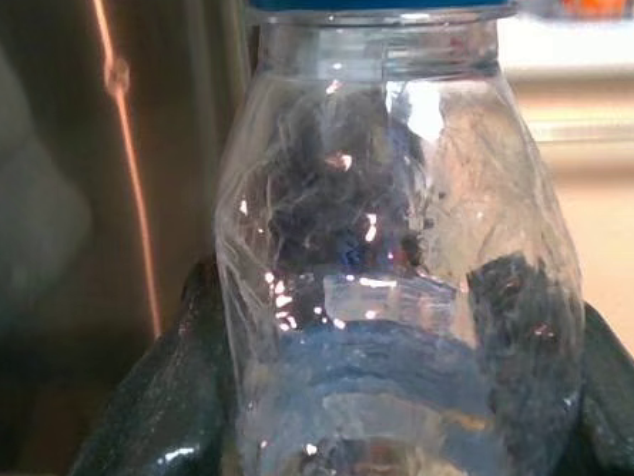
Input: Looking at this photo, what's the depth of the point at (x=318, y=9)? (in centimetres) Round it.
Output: 6 centimetres
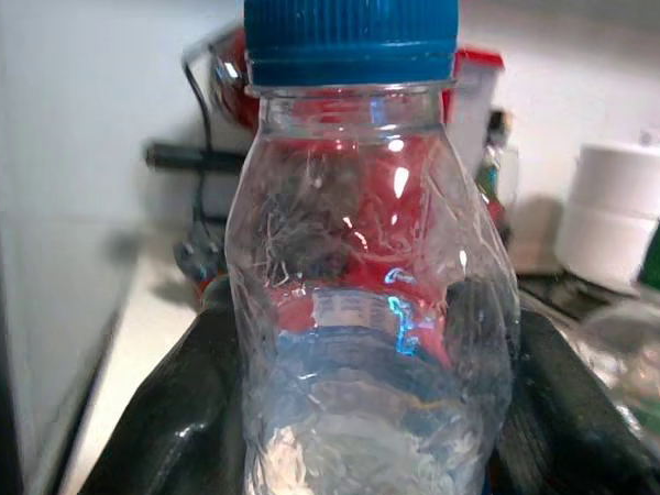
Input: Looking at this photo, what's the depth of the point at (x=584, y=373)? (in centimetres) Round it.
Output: 6 centimetres
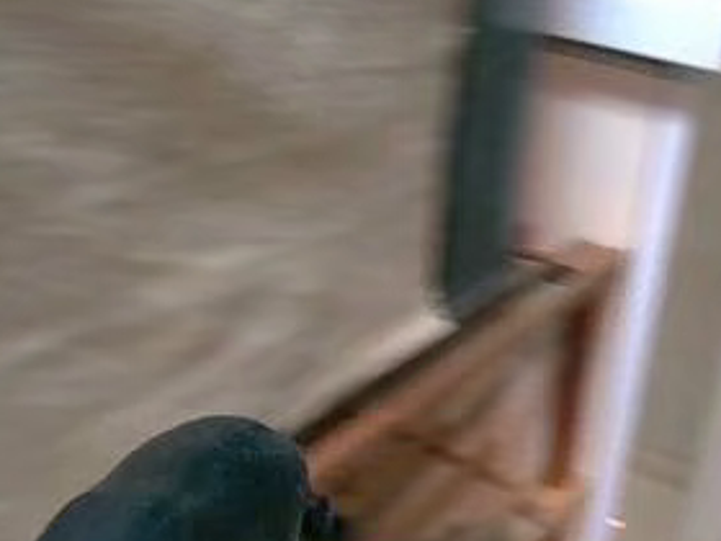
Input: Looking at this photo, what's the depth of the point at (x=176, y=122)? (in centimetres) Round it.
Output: 33 centimetres
